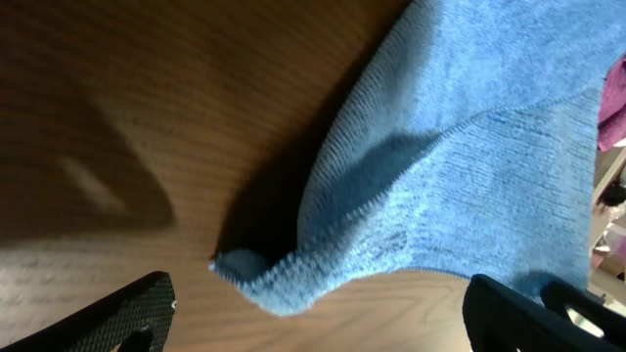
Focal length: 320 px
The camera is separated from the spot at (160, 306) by eighty-nine millimetres.
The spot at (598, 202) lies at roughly one thousand fifty-three millimetres from the camera.
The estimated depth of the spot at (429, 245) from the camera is one hundred ninety-eight millimetres.
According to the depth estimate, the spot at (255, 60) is one hundred millimetres from the camera.
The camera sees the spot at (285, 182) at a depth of one hundred thirty-three millimetres.
